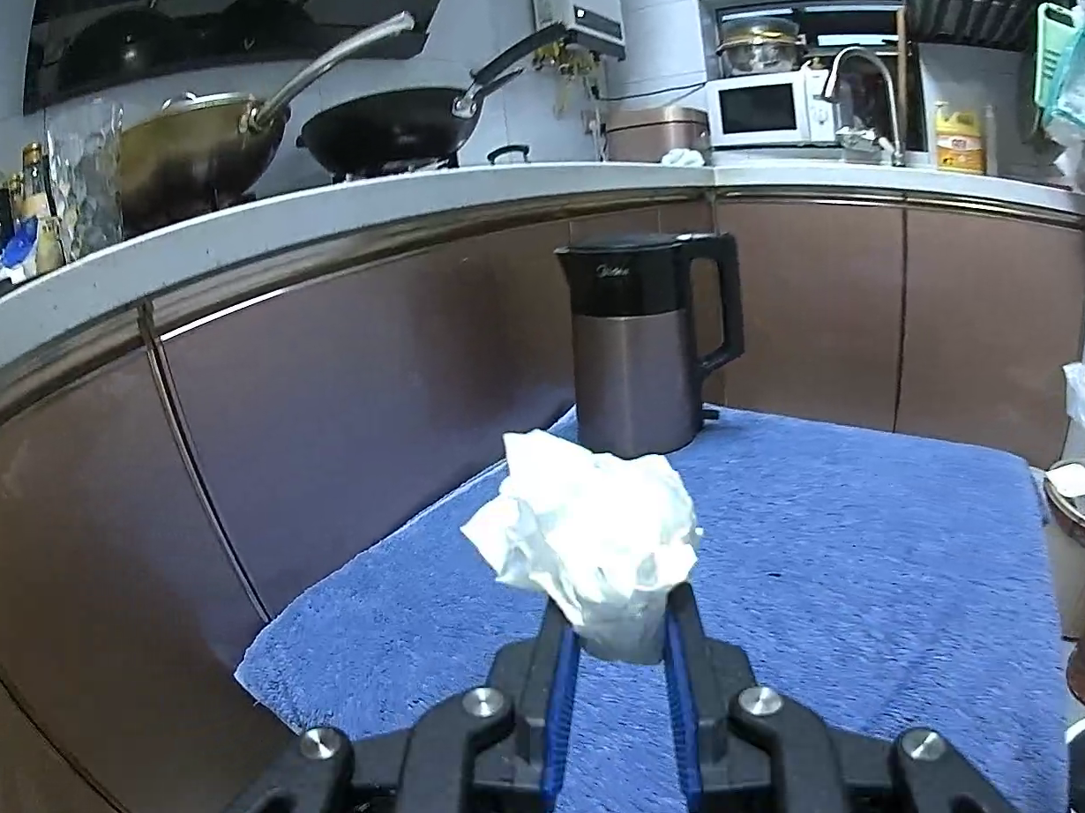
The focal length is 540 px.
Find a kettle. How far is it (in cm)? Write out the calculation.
Location: (641, 374)
Opposite edges: (645, 235), (671, 451)
Size in the image = √((671 − 645)² + (451 − 235)²) = 218 px
Actual size ≈ 24.4 cm
Distance = focal length × actual size ÷ size in the image = 540 × 24.4 ÷ 218 = 60.4 cm
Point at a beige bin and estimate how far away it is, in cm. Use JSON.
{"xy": [1068, 533], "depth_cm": 70.0}
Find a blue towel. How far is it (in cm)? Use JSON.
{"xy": [877, 572], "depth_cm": 39.3}
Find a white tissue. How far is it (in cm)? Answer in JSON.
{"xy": [602, 533], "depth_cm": 12.6}
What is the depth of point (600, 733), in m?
0.297
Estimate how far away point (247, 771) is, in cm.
37.0
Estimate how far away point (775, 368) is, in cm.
128.5
